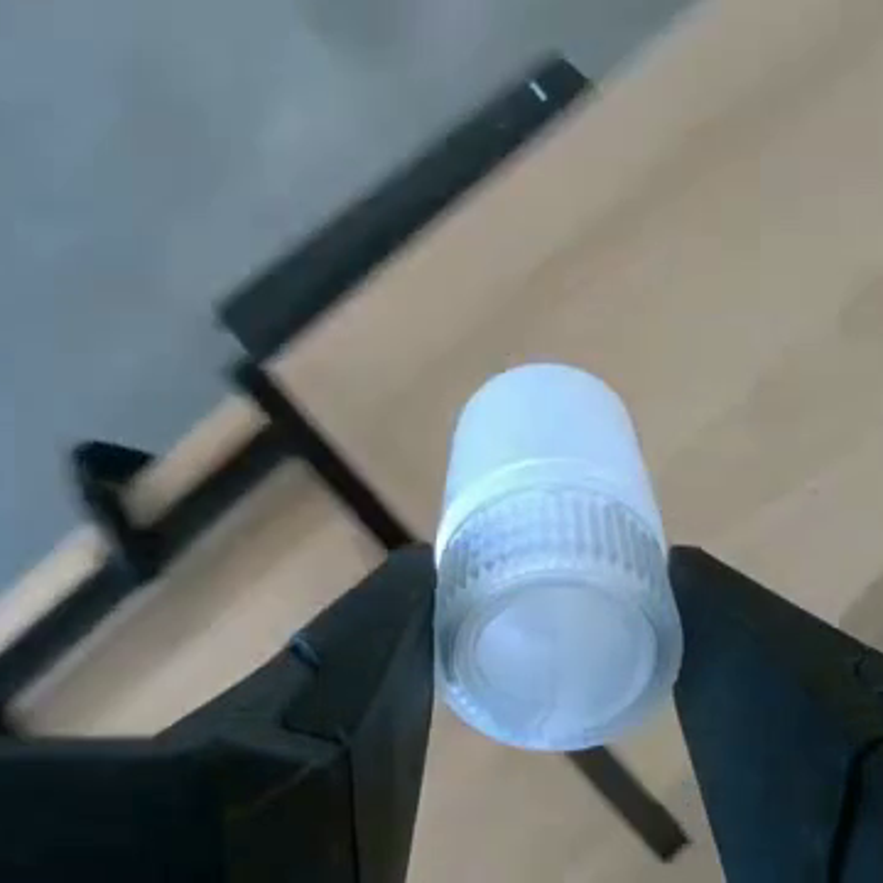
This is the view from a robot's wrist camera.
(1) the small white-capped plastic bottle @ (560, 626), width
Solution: approx. 2.8 cm
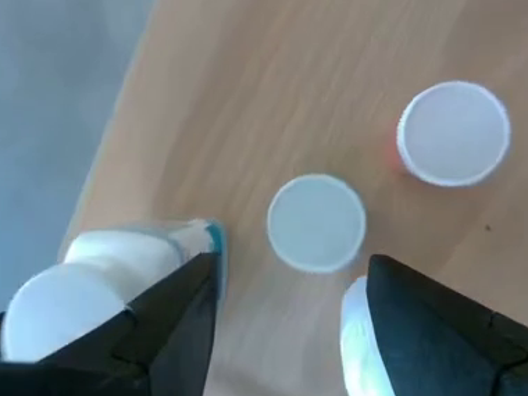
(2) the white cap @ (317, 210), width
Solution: approx. 2.6 cm
